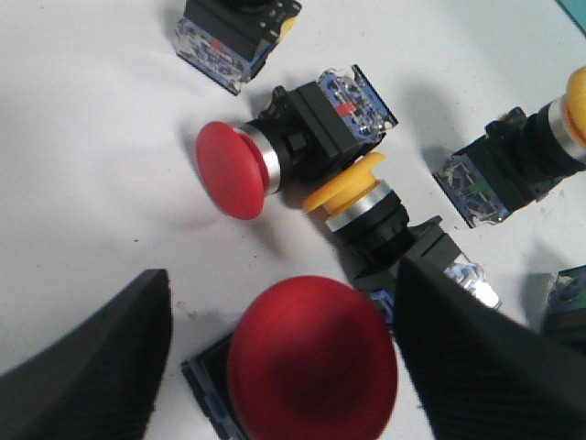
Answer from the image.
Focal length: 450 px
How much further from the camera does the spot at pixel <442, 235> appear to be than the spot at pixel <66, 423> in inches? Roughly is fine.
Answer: 4
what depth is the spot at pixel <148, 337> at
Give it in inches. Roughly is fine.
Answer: 4
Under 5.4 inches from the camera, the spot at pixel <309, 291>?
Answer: Yes.
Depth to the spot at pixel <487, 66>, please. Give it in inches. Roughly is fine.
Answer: 10
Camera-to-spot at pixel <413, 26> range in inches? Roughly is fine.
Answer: 10
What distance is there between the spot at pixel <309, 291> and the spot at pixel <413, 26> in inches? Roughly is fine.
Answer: 8
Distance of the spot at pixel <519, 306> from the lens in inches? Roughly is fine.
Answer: 8
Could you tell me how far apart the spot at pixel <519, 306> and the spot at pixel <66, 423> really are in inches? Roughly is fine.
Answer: 8
